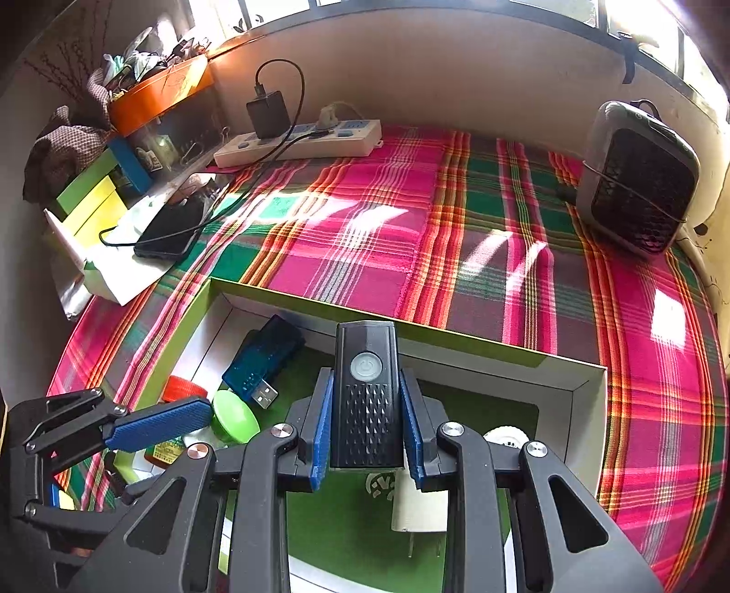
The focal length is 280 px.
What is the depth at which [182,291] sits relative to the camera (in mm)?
214

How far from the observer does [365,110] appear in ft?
1.19

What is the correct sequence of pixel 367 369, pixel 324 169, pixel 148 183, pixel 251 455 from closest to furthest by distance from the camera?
pixel 251 455 → pixel 367 369 → pixel 324 169 → pixel 148 183

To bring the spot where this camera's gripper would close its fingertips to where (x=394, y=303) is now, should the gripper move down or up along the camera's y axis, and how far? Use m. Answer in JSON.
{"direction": "up", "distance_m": 0.038}

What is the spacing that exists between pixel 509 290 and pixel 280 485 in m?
0.18

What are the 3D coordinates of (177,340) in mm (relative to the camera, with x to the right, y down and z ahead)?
(-118, 22, 150)

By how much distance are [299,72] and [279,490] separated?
514 mm

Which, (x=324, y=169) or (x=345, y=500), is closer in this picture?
(x=345, y=500)

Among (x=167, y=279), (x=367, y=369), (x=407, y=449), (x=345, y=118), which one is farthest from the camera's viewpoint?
(x=345, y=118)

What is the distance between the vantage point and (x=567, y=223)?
205mm

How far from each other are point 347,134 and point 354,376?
296mm

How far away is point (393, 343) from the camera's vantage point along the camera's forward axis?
11.9 centimetres

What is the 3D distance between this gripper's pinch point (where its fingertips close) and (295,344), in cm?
5.4

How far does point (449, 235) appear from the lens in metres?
0.21

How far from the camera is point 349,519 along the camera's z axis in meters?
0.11

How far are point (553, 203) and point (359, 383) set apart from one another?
0.868 ft

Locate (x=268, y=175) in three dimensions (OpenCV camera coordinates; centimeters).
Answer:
(-12.0, -16.5, 31.3)

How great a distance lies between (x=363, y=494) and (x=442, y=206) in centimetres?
22.6

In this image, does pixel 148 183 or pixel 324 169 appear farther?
pixel 148 183

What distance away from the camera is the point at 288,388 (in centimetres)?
15.5

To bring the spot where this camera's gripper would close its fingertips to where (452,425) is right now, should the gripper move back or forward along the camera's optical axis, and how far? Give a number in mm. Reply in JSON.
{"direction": "back", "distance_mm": 50}

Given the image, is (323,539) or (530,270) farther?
(530,270)

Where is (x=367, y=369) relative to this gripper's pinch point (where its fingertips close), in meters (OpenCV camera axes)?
(0.001, -0.011, -0.017)

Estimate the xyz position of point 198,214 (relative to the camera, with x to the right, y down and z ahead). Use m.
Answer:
(-0.187, -0.104, 0.268)

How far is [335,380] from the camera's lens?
0.365 feet

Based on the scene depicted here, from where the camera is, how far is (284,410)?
0.15m

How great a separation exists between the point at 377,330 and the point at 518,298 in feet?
0.36
